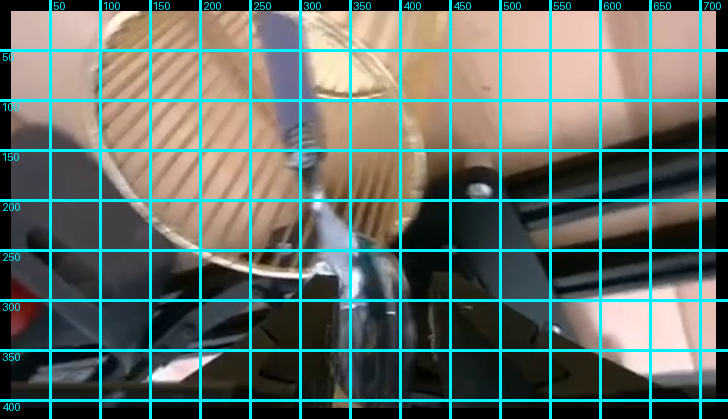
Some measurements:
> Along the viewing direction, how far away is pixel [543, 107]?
20 cm.
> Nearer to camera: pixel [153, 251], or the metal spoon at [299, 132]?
The metal spoon at [299, 132].
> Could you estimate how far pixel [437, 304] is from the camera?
10 cm.
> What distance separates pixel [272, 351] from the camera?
7 cm.
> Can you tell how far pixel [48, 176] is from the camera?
24 cm.
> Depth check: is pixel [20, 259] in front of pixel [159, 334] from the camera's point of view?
Yes.
